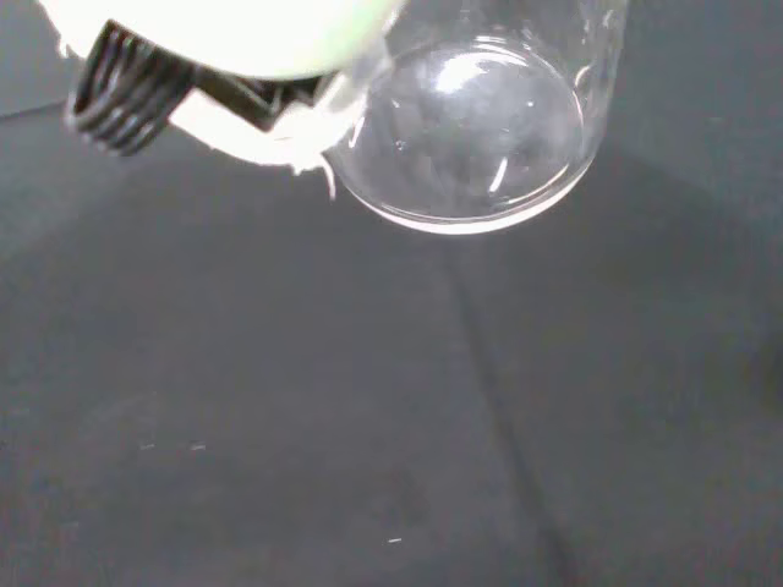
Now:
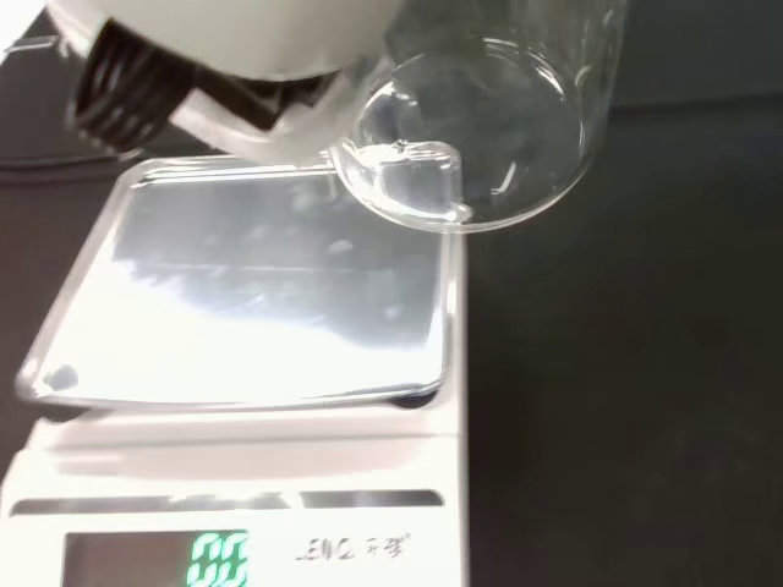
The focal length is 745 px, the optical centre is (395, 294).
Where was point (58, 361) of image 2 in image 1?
out of view
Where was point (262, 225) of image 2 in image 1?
out of view
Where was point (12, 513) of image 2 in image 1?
out of view
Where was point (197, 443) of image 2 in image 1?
out of view
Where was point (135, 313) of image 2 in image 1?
out of view
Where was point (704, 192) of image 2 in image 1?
[145, 165]
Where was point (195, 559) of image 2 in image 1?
out of view
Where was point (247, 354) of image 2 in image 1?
out of view
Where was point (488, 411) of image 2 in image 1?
out of view
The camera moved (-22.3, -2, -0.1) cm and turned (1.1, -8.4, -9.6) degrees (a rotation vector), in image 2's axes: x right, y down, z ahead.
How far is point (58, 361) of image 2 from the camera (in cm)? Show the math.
Same point in image 1: out of view, so can't triangulate
Depth by eye ≈ 33.1 cm
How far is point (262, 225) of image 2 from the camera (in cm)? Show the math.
Same point in image 1: out of view, so can't triangulate
Depth by eye ≈ 38.2 cm
